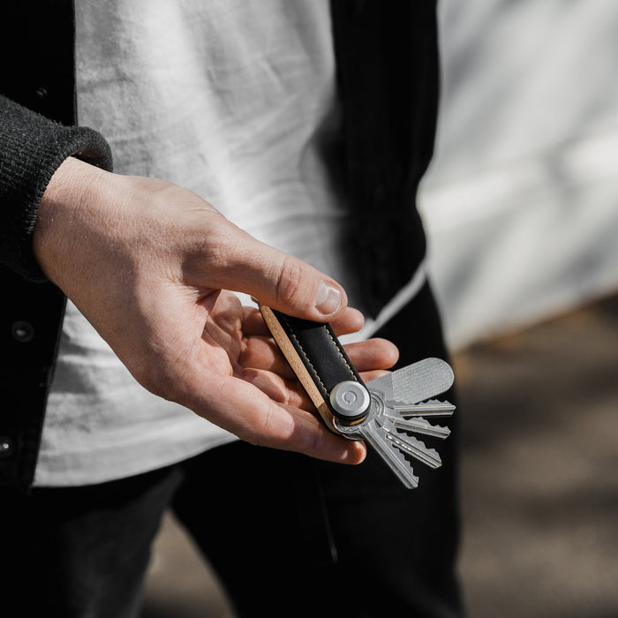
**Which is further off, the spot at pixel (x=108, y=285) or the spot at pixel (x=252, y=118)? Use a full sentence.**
In terms of distance to the camera, between the spot at pixel (x=108, y=285) and the spot at pixel (x=252, y=118) the larger belongs to the spot at pixel (x=252, y=118).

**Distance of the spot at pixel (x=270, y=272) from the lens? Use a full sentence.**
The spot at pixel (x=270, y=272) lies at roughly 55.6 centimetres from the camera.

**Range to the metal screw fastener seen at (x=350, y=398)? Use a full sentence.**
From the lens, the metal screw fastener seen at (x=350, y=398) is about 58.6 centimetres away.

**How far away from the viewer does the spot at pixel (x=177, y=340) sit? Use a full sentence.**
The spot at pixel (x=177, y=340) lies at roughly 55.3 centimetres from the camera.

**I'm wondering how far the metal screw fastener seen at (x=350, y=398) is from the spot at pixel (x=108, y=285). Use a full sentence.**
The segment joining the spot at pixel (x=108, y=285) and the metal screw fastener seen at (x=350, y=398) has a length of 13.0 centimetres.

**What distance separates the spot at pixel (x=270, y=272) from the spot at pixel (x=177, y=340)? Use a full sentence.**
From the spot at pixel (x=270, y=272) to the spot at pixel (x=177, y=340) it is 5.3 centimetres.

